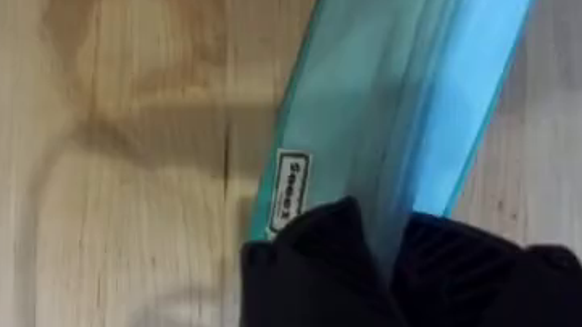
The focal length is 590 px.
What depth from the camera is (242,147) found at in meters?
0.278

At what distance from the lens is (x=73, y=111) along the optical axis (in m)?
0.278

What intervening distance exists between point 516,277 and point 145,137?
0.185 metres

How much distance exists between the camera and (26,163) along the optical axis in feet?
0.904

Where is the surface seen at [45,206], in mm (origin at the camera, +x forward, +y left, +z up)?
(274, 119, -21)

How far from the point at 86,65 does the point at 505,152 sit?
0.661 ft

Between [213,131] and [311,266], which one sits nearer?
[311,266]

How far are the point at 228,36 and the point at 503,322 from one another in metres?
0.195

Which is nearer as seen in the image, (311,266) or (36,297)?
(311,266)

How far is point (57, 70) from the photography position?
10.98 inches

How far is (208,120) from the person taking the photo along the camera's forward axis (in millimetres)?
279

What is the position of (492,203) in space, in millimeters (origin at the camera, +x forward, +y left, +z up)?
(279, -91, -19)

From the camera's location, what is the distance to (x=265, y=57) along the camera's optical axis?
0.281 metres

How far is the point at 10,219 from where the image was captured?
27.4 cm

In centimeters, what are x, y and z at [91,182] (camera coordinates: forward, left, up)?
(27.6, 9.7, -0.9)

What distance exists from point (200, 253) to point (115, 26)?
0.118 m

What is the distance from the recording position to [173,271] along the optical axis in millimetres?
274

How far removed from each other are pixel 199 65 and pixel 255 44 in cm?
2.9

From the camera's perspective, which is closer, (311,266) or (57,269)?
(311,266)

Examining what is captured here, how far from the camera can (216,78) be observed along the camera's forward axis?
0.280m

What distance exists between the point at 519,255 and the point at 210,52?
6.94 inches
